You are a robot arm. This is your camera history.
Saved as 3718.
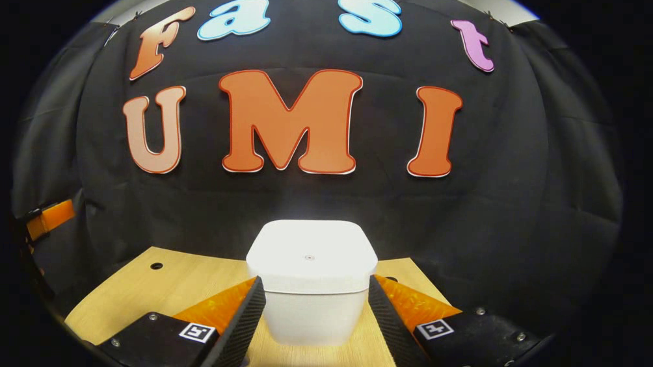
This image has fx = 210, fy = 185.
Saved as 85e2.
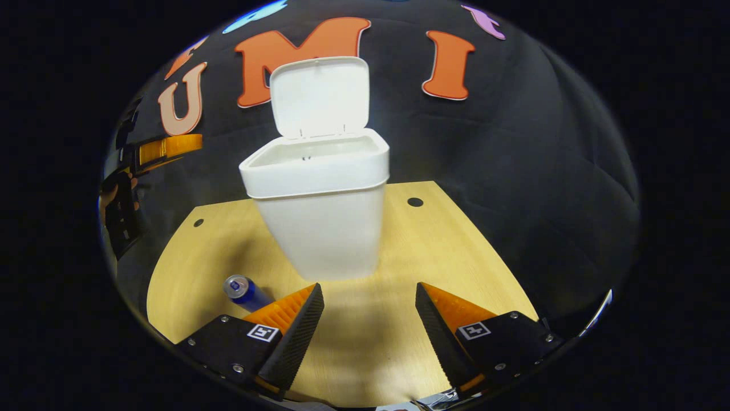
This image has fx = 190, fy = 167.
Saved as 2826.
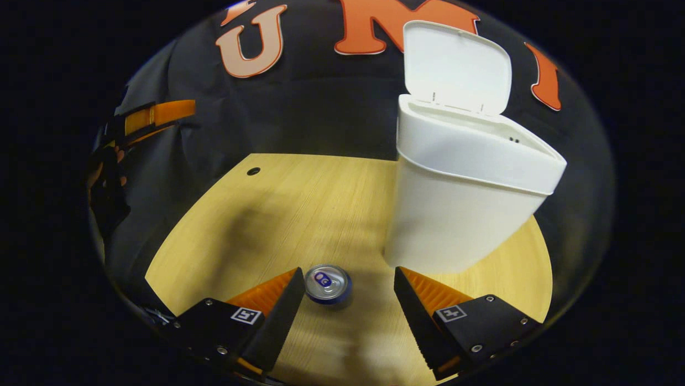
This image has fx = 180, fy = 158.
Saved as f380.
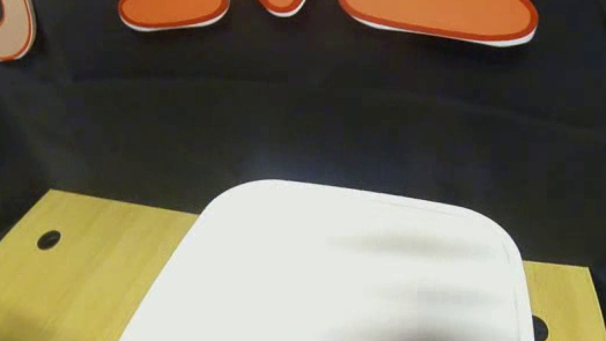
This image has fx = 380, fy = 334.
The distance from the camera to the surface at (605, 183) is thirty-one centimetres.
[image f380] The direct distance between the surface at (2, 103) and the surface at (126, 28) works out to thirty-five centimetres.
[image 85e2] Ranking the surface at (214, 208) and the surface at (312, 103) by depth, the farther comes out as the surface at (214, 208).
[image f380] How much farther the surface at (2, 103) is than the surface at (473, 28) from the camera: twenty-two centimetres.
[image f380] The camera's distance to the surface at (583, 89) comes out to twenty-four centimetres.
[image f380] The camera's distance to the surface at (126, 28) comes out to thirty-one centimetres.
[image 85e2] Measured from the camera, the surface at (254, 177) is eighteen centimetres away.
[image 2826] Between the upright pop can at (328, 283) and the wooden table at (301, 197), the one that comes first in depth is the upright pop can.
